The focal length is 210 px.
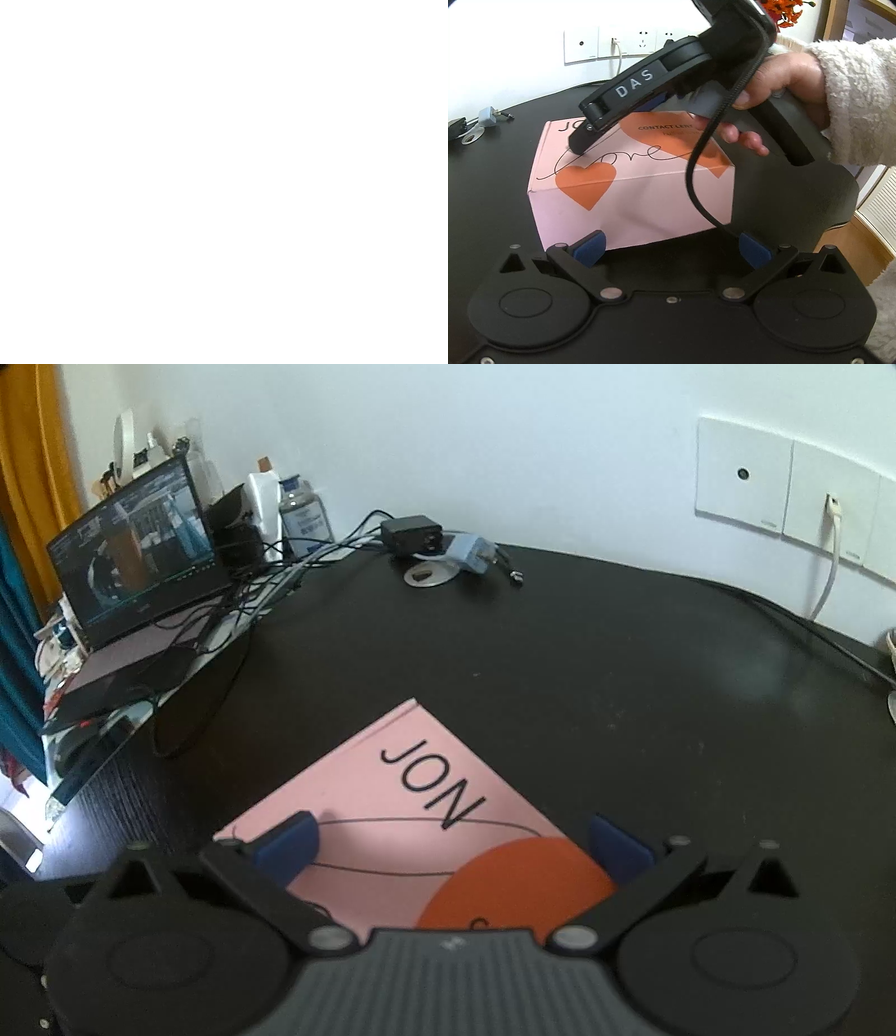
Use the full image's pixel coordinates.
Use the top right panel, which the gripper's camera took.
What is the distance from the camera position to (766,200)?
0.793 feet

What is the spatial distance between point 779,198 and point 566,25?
0.545 metres

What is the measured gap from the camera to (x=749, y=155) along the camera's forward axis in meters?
0.313

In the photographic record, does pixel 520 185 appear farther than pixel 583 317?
Yes

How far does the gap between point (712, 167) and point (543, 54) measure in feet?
1.530

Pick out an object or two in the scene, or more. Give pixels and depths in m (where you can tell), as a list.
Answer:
- pink box (630, 196): 0.147 m
- black desk (490, 182)

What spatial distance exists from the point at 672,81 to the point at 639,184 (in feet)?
0.242

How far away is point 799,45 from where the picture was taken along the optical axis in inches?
16.58

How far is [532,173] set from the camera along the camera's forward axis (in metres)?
0.135

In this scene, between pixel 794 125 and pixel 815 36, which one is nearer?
pixel 794 125

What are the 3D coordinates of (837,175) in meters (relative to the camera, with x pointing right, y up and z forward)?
(0.327, 0.012, 0.319)

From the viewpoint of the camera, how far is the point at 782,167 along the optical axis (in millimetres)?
306

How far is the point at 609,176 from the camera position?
0.470 feet

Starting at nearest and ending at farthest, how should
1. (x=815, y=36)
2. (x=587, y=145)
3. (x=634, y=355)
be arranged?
(x=634, y=355)
(x=587, y=145)
(x=815, y=36)

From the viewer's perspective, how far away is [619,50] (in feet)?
1.401

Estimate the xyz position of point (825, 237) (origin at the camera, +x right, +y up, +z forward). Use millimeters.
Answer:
(192, -71, 203)

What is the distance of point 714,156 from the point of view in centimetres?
17.5

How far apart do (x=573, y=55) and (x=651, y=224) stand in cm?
46.4
